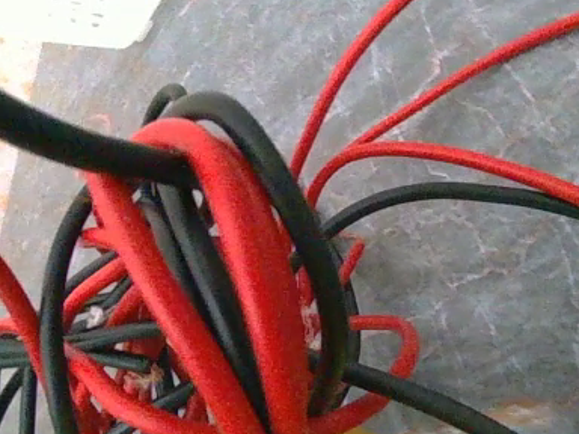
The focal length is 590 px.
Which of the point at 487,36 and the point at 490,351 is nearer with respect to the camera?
the point at 490,351

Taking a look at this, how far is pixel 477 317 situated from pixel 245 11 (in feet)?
0.618

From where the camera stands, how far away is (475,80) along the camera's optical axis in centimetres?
15.4

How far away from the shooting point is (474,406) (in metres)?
0.132

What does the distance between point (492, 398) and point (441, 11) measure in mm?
108

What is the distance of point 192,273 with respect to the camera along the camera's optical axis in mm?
60

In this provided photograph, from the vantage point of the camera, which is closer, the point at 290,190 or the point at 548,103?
the point at 290,190

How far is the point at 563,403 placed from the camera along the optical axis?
0.117 m

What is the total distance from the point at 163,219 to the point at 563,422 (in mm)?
95

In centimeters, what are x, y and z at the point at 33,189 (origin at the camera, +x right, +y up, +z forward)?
(-22.3, 2.4, 51.5)

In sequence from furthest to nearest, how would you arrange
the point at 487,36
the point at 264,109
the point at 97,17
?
the point at 97,17, the point at 264,109, the point at 487,36

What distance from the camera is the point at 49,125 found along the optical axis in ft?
0.163

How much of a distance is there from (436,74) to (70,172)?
13.37 inches

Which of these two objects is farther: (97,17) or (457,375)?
(97,17)

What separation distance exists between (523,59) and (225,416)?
0.123 metres

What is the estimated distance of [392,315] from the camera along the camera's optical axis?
0.157 metres

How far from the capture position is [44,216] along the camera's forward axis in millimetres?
467

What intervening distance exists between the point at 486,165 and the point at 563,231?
2.2 cm

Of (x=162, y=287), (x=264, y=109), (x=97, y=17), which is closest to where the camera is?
(x=162, y=287)

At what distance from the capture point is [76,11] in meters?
0.327

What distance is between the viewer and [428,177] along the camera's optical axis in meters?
0.159

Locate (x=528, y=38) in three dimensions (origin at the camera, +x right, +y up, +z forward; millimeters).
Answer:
(58, 43, 142)

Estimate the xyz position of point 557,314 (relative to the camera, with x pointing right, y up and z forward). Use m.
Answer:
(0.056, -0.020, 0.122)
